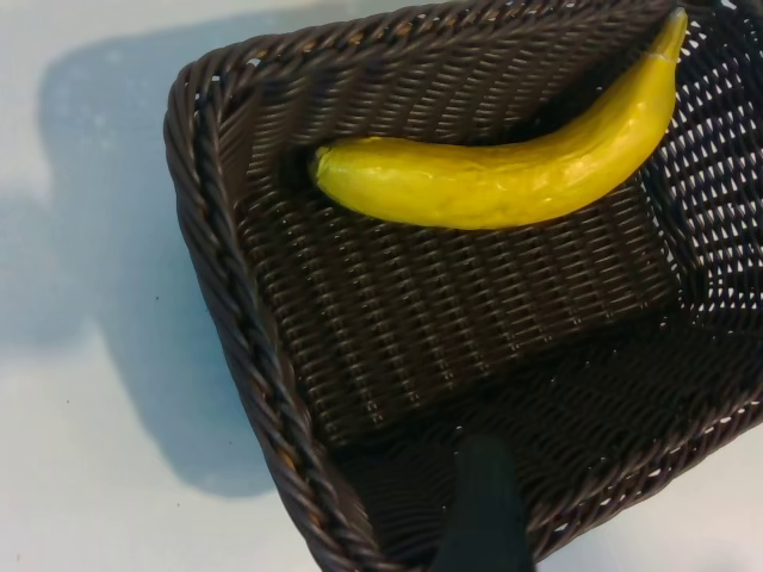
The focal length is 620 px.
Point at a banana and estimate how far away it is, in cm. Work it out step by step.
Location: (501, 179)
Edges: (360, 213), (675, 91)
Size in pixels = √((675 - 360)² + (213 - 91)²) = 338 px
Actual size ≈ 14.4 cm
Distance = focal length × actual size / size in pixels = 620 × 14.4 / 338 = 26.4 cm
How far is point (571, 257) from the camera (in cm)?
30.4
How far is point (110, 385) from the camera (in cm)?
24.9
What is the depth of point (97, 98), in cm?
25.8
